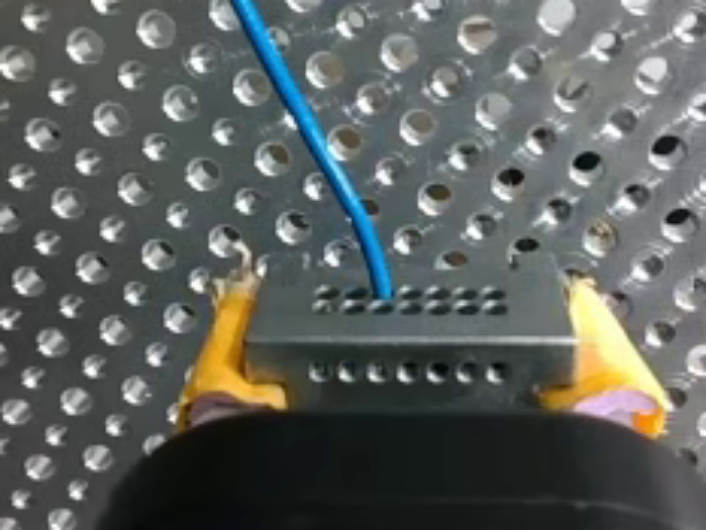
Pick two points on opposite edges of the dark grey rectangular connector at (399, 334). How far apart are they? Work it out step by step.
True span ≈ 4.0 cm
Opposite edges: (249, 334), (574, 334)
Span in pixels = 574 − 249 = 325 px
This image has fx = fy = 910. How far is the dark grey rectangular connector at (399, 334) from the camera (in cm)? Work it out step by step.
Distance from the camera = focal length × true span ÷ span in pixels = 910 × 4.0 ÷ 325 = 11.2 cm
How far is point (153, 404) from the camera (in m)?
0.27
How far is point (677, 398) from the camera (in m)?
0.25
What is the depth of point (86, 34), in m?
0.24
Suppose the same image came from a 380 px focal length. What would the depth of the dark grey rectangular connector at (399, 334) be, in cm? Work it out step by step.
Distance from the camera = focal length × true span ÷ span in pixels = 380 × 4.0 ÷ 325 = 4.7 cm
